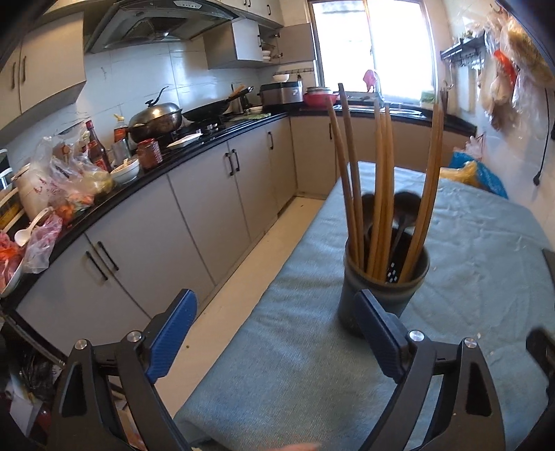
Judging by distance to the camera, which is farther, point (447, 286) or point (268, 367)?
point (447, 286)

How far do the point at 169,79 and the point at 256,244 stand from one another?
1.31 m

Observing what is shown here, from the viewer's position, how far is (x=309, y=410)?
0.14 metres

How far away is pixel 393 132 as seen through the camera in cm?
117.7

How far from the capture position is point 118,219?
574 millimetres

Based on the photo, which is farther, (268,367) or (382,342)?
(268,367)

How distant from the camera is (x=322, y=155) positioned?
5.118ft

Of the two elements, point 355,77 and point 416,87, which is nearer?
point 416,87

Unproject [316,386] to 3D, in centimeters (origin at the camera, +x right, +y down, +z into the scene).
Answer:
(3.9, 15.1, 16.5)

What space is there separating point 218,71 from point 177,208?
4.467ft

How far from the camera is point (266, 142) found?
1.29 meters

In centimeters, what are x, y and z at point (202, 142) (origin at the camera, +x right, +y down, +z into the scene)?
(-32.8, -40.4, 85.8)

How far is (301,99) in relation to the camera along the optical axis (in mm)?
1393

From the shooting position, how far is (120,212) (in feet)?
1.89

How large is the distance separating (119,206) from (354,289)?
72.3 cm

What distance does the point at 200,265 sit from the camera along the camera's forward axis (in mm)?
993

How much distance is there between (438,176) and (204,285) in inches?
42.84

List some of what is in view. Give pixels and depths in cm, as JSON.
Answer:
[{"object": "blue tablecloth", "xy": [295, 364], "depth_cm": 18.9}, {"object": "dark grey utensil holder", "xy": [381, 291], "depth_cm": 14.6}]
